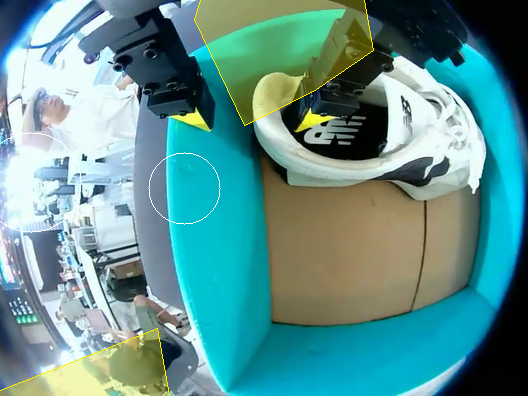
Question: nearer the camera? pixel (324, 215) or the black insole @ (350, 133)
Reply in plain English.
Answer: It looks like the black insole @ (350, 133) is nearer.

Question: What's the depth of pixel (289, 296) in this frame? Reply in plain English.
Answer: It's roughly 19.3 centimeters from the lens.

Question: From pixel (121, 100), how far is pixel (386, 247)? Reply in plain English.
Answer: Roughly 108.2 centimeters.

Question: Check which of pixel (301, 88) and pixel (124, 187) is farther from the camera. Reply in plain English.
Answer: Pixel (124, 187) sits farther back.

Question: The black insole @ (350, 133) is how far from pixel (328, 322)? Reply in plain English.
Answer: Straight line: 22.9 centimeters.

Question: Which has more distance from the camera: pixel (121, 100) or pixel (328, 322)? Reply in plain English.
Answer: The more distant is pixel (121, 100).

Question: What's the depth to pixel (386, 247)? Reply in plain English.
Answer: The depth is 14.9 centimeters.

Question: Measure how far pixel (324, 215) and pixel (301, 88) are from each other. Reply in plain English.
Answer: 13.9 centimeters

